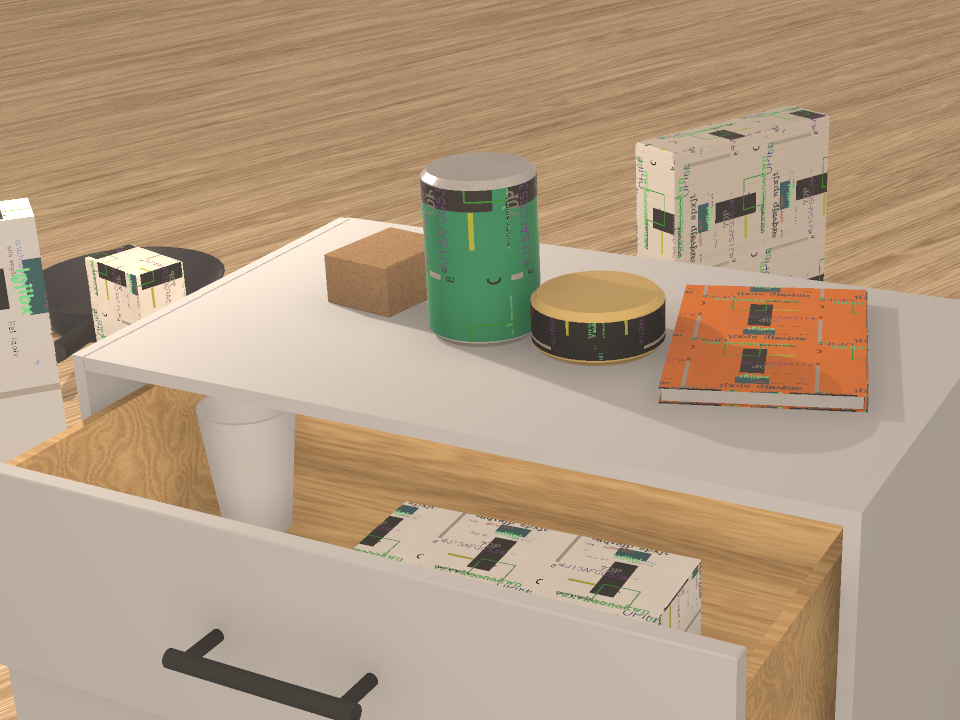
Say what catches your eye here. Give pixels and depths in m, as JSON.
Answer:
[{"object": "cup", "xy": [250, 460], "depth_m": 1.115}]

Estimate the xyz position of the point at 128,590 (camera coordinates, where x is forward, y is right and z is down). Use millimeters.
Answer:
(932, -197, 129)

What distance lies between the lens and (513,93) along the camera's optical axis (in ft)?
9.82

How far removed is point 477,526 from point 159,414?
0.817ft

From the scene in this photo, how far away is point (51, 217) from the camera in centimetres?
241.8

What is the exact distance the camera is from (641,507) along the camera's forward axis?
1127 millimetres

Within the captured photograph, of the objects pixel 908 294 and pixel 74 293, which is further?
pixel 74 293

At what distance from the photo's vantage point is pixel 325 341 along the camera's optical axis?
1.09 m

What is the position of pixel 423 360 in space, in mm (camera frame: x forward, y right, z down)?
(1050, -36, 0)

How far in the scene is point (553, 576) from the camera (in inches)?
38.18

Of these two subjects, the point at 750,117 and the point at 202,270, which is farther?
the point at 202,270

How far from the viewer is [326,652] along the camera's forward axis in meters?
0.87

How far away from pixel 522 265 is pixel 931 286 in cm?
107.5

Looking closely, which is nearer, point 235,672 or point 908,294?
point 235,672

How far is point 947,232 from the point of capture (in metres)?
2.18

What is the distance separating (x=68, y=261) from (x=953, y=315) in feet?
4.28

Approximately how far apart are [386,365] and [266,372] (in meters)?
0.07

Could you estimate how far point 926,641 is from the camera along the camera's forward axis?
3.338 feet
